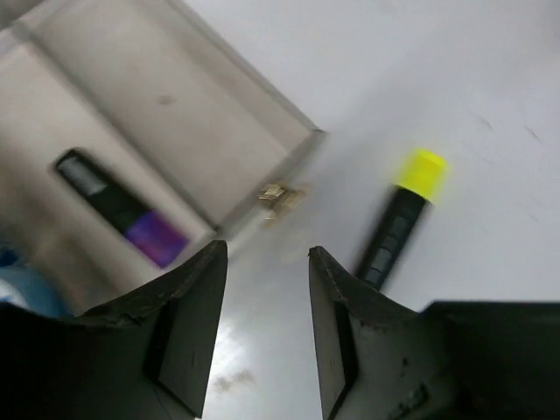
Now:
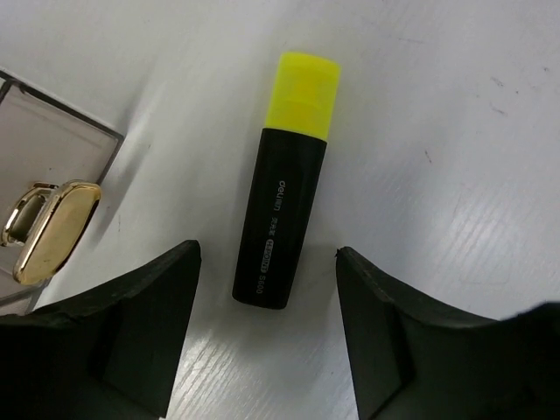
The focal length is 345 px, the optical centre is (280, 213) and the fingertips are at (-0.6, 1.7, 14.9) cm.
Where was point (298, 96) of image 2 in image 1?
[421, 173]
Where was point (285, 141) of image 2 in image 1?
[408, 195]
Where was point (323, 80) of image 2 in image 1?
[435, 168]
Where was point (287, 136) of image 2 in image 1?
[409, 193]
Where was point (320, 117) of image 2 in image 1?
[429, 187]
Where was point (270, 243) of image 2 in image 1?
[381, 251]
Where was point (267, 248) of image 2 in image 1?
[378, 253]
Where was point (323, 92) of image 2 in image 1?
[433, 174]
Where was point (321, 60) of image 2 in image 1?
[436, 157]
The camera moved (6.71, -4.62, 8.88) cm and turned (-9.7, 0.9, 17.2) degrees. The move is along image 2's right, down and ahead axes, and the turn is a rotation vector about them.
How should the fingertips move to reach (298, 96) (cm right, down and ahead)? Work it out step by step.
In image 1: (421, 173)
Lens distortion: small
Without the rotation = (421, 173) rotated by (9.7, -0.9, -17.2) degrees = (393, 72)
Parallax in x = 393 - 298 = 95 px
Pixels from centre = 393 - 280 = 113 px
Depth = (focal length · move right - pixels from centre · move ahead) / parallax = (345 · 6.71 - 113 · 8.88) / 95 = (2314.95 - 1003.44) / 95 = 1311.51 / 95 = 13.8 cm
Right of the camera = (x - centre x) · depth / focal length = (298 - 280) · 13.8 / 345 = 0.7 cm
Down from the camera = (y - centre y) · depth / focal length = (96 - 213) · 13.8 / 345 = -4.7 cm
Offset = (right, down, depth) - fingertips = (0.7, -4.7, 13.8) - (-0.6, 1.7, 14.9) = (1.3, -6.4, -1.1) cm
Is that point where the fingertips would close? no
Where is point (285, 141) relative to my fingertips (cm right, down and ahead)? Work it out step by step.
In image 1: (408, 195)
Lens distortion: small
Without the rotation = (408, 195) rotated by (9.7, -0.9, -17.2) degrees = (386, 99)
Parallax in x = 386 - 285 = 101 px
Pixels from centre = 386 - 280 = 106 px
Depth = (focal length · move right - pixels from centre · move ahead) / parallax = (345 · 6.71 - 106 · 8.88) / 101 = (2314.95 - 941.28) / 101 = 1373.67 / 101 = 13.6 cm
Right of the camera = (x - centre x) · depth / focal length = (285 - 280) · 13.6 / 345 = 0.2 cm
Down from the camera = (y - centre y) · depth / focal length = (141 - 213) · 13.6 / 345 = -2.8 cm
Offset = (right, down, depth) - fingertips = (0.2, -2.8, 13.6) - (-0.6, 1.7, 14.9) = (0.8, -4.5, -1.3) cm
Is that point where the fingertips would close? no
